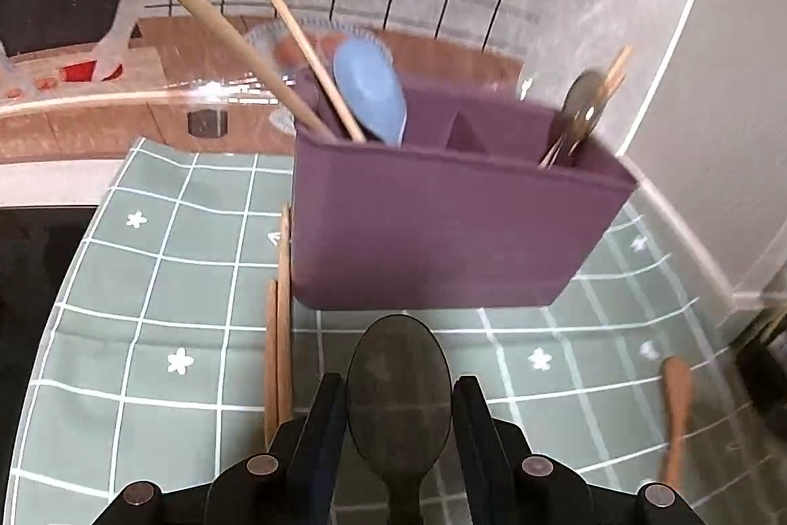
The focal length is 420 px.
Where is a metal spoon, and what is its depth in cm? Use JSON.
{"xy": [583, 109], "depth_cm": 23.0}
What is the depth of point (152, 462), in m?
0.146
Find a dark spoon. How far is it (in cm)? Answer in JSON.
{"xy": [398, 394], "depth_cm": 11.6}
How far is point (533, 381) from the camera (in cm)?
22.5
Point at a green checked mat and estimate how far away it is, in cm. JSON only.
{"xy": [146, 334], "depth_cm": 18.8}
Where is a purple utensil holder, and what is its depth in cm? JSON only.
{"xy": [450, 218], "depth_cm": 19.4}
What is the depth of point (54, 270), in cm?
19.1
